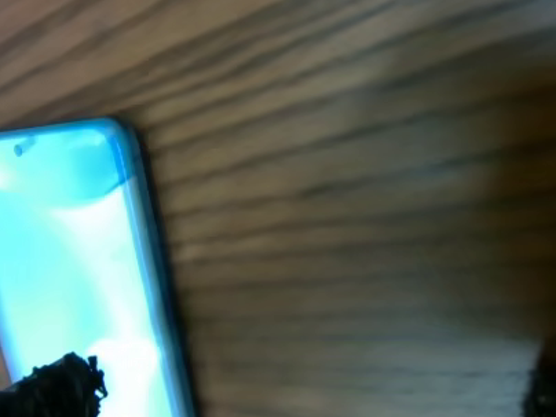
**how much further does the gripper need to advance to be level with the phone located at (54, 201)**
approx. 38 millimeters

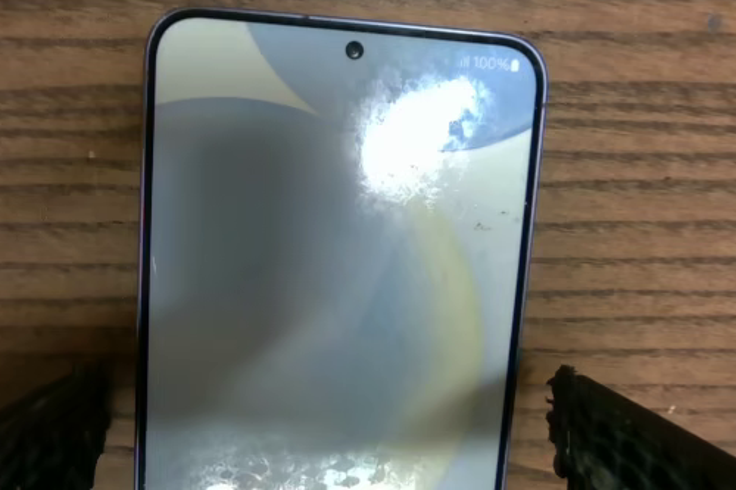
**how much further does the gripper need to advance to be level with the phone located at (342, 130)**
approx. 23 millimeters

